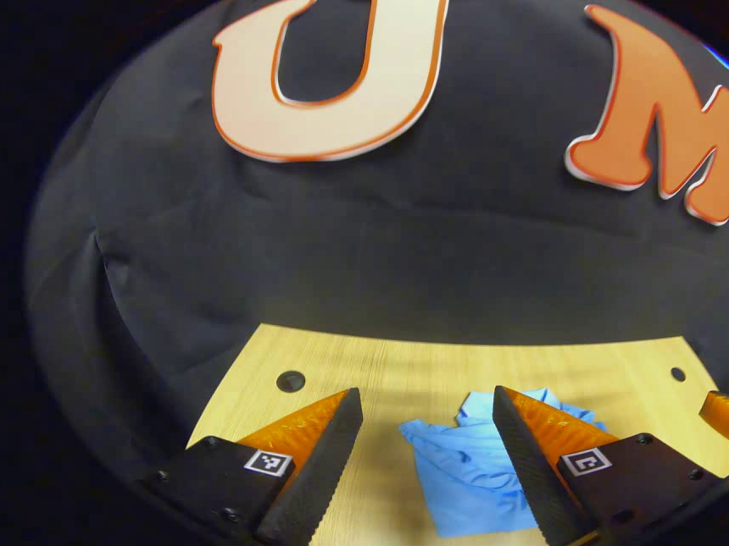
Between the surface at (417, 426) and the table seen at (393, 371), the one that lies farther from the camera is the table seen at (393, 371).
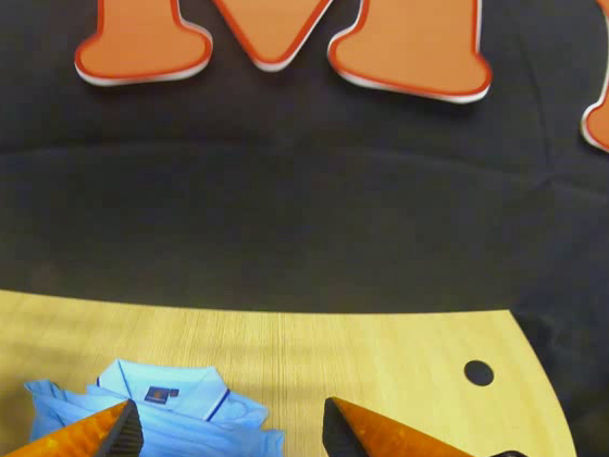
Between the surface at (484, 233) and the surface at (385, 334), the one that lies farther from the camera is the surface at (385, 334).
